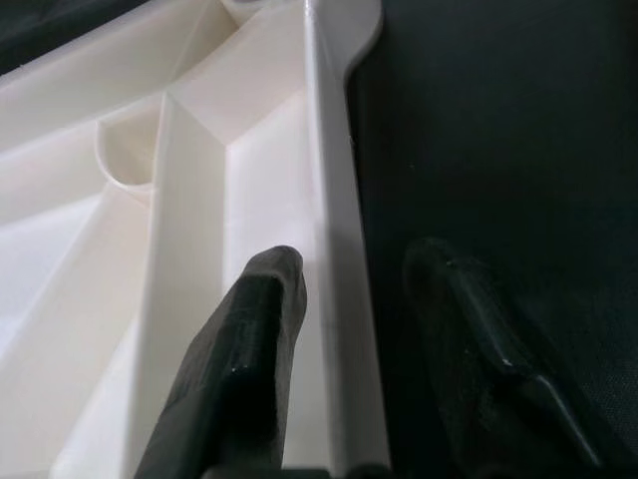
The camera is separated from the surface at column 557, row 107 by 13.7 centimetres.
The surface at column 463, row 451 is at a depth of 7.0 centimetres.
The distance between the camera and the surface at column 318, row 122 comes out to 12.8 centimetres.
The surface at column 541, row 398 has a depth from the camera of 5.8 centimetres.
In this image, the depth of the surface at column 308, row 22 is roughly 14.0 centimetres.
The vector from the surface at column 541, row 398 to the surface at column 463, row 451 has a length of 2.0 centimetres.
